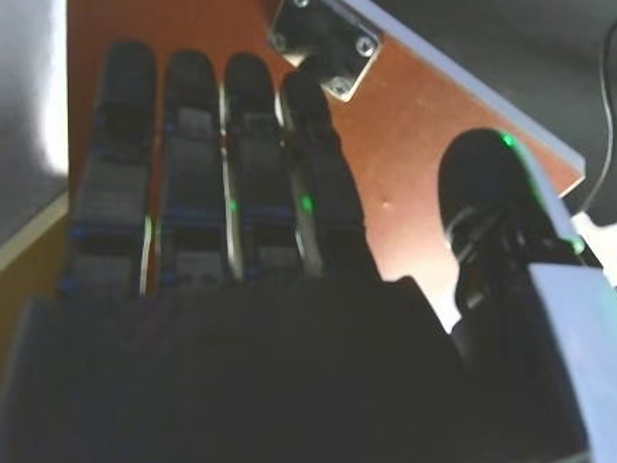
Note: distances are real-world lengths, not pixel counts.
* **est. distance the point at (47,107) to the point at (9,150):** 34 mm
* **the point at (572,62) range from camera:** 549 mm
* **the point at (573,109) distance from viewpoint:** 589 mm
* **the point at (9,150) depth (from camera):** 283 mm
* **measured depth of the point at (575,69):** 553 mm
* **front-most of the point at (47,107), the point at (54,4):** the point at (54,4)
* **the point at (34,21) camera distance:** 248 mm
